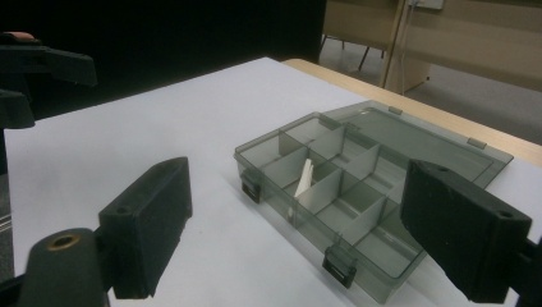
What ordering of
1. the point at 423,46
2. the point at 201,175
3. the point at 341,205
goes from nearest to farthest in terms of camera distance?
the point at 341,205
the point at 201,175
the point at 423,46

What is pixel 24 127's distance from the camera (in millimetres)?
178

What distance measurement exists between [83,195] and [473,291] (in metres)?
0.348

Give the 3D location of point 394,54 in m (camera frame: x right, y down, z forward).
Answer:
(0.698, -0.561, 1.547)

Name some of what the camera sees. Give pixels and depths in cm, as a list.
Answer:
- box (339,173): 26.6 cm

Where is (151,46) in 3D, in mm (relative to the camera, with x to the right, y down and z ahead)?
(-345, -314, 805)

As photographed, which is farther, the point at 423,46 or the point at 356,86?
the point at 423,46

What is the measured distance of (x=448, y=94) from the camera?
5.866 feet

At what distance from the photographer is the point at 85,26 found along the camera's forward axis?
670 millimetres

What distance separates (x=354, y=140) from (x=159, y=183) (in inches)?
11.30

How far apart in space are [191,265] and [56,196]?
0.614 feet

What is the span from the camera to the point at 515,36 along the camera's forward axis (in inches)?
42.37

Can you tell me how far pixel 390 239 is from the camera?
0.248 m

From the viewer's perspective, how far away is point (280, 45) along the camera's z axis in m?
1.219

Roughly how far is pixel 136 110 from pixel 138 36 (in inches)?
16.89

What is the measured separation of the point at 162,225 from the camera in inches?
2.64

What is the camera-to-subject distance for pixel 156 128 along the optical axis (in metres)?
0.410

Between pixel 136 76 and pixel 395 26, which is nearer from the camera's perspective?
pixel 136 76
